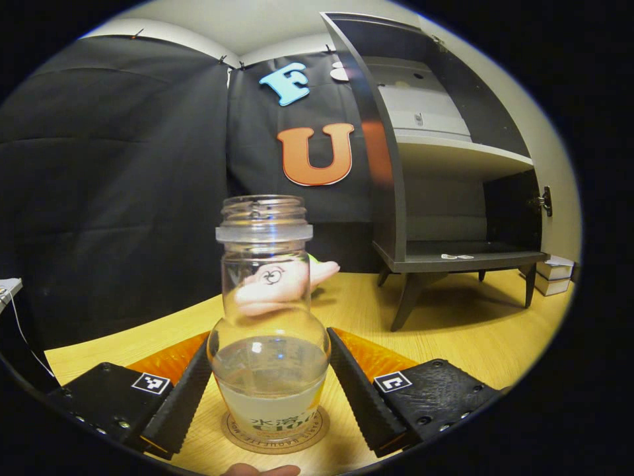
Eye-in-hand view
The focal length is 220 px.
what is distance of the point at (340, 96) to the camera
(in cm)

70.4 centimetres.

Is the point at (205, 210) at less than 100 centimetres from the camera?

Yes.

Looking at this photo, what's the depth of the point at (246, 121) in cm?

76.5 centimetres.

Give me the range from the camera to the point at (117, 258). (in cm)

45.5 centimetres.

Depth estimate for the point at (394, 260), please. (in cm)

28.0 centimetres.

How far is the point at (254, 146) located from the point at (394, 260) in cm?

75.5 centimetres.

What's the range from the camera to the point at (254, 146) in cm?

76.3 centimetres.

